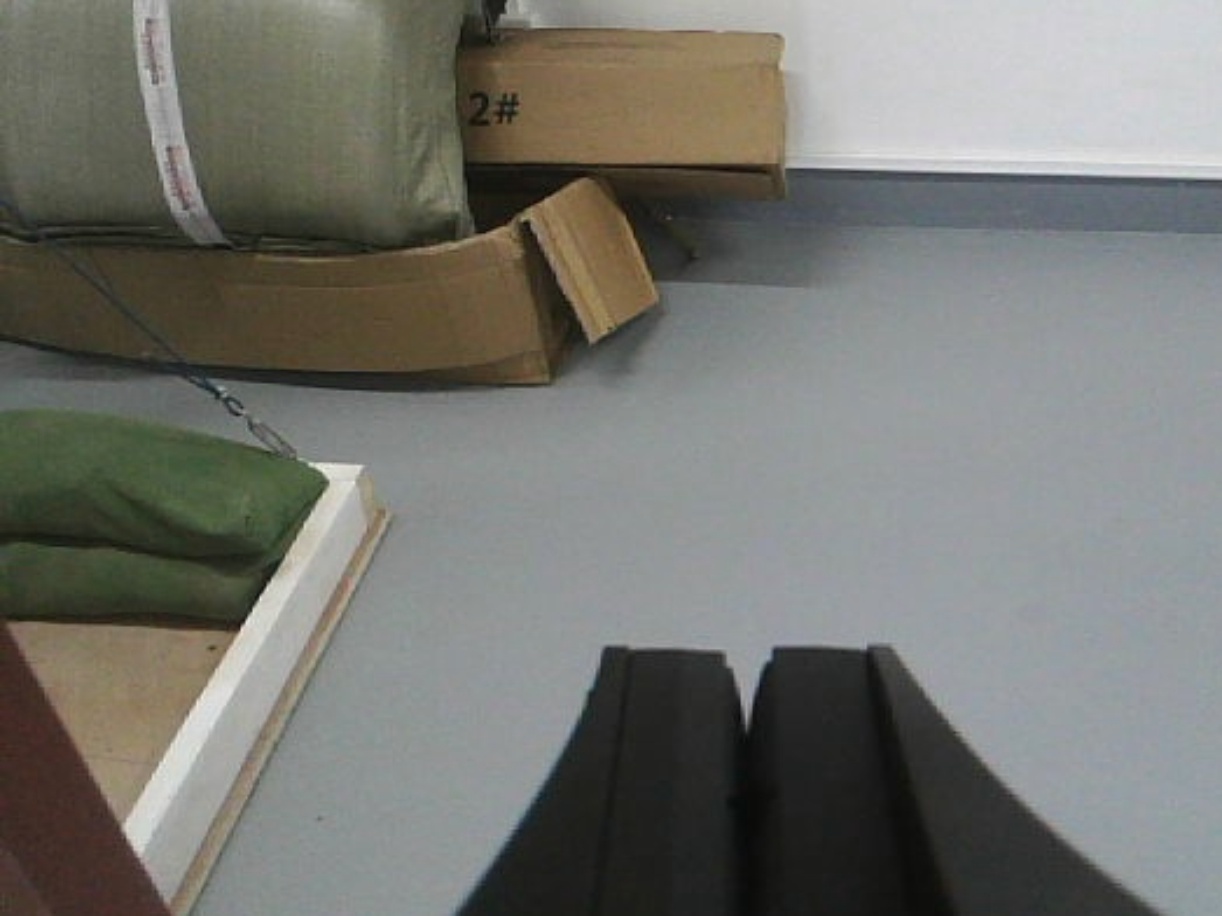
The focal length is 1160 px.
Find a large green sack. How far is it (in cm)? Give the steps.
Position in the image: (85, 475)
Edge pixels: (152, 551), (165, 428)
Span in pixels = √((165 − 152)² + (551 − 428)²) = 124 px
Actual span ≈ 14.9 cm
Distance from the camera = focal length × actual span ÷ span in pixels = 1160 × 14.9 ÷ 124 = 139.4 cm
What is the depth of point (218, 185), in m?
1.531
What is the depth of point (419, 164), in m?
1.567
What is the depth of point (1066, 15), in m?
1.906
